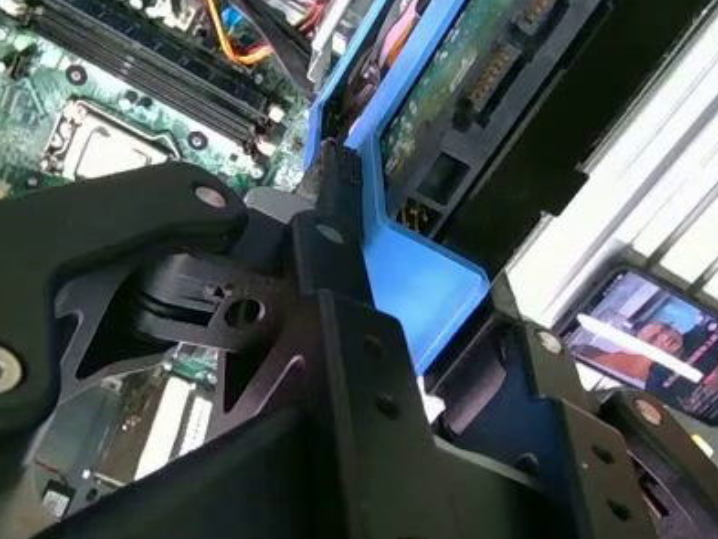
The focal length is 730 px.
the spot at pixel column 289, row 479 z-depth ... 7.5 centimetres
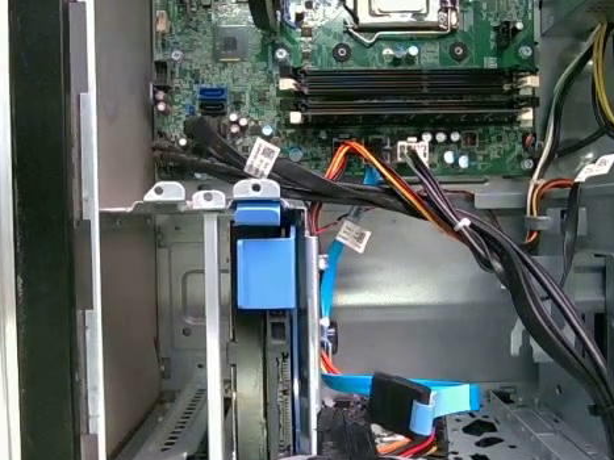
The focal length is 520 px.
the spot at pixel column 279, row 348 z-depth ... 19.8 centimetres
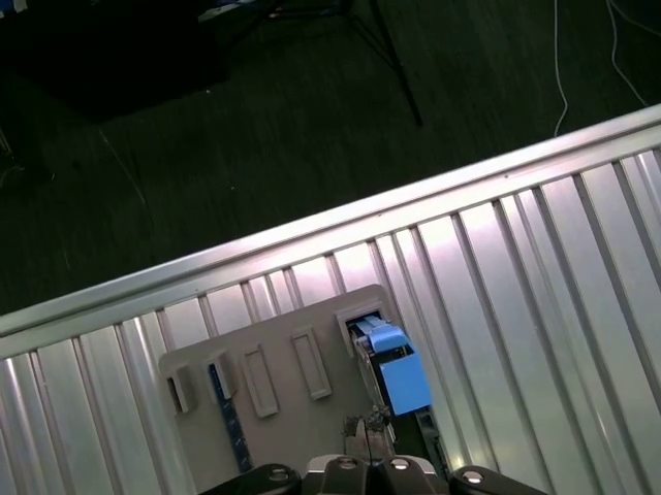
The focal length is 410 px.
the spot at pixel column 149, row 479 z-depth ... 34.7 centimetres
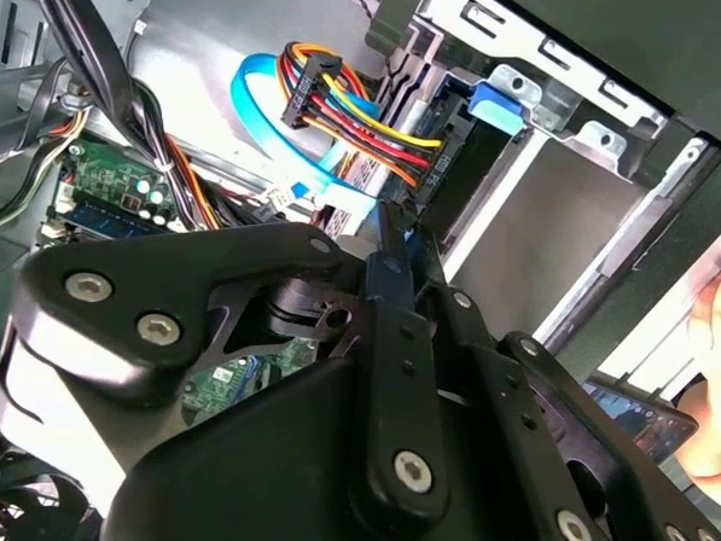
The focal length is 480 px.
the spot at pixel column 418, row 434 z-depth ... 7.0 centimetres
